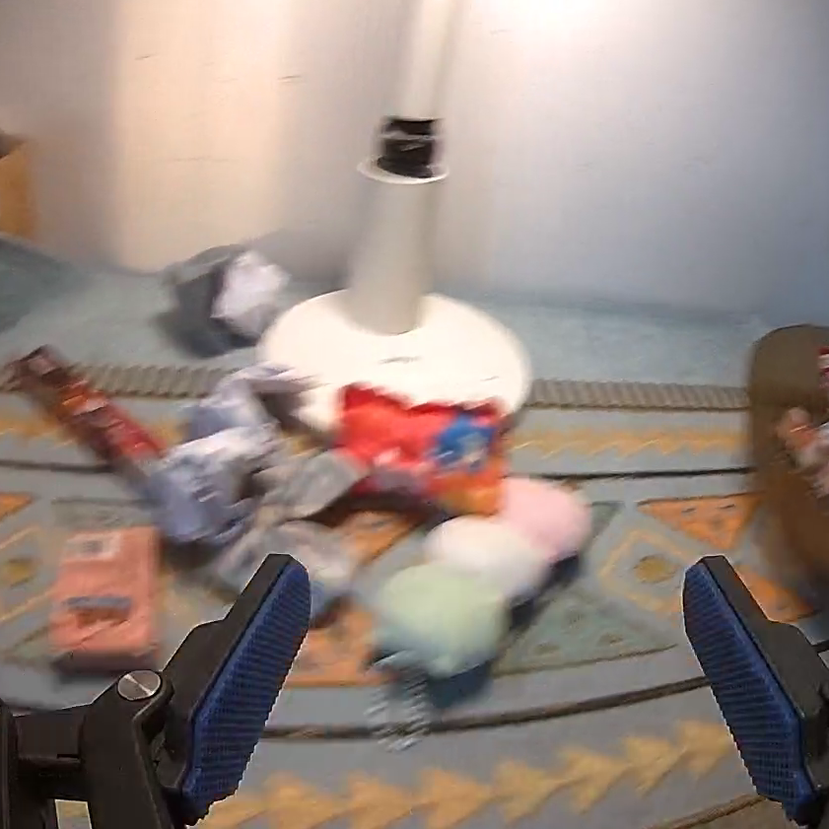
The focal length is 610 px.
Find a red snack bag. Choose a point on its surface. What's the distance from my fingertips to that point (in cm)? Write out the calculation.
Where the fingertips would meet: at (489, 561), depth: about 13.1 cm
Red snack bag: at (440, 453), depth: about 26.7 cm
Forward = object depth - fingertip depth = 26.7 - 13.1 = 13.6 cm
Right of the fingertips: about -2.2 cm
Down from the fingertips: about -1.2 cm
Total distance = sqrt(forward^2 + right^2 + down^2) = sqrt(13.6^2 + (-2.2)^2 + (-1.2)^2) = 13.8 cm
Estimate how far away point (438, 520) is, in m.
0.29
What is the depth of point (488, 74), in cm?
36.4
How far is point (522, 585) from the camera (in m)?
0.24
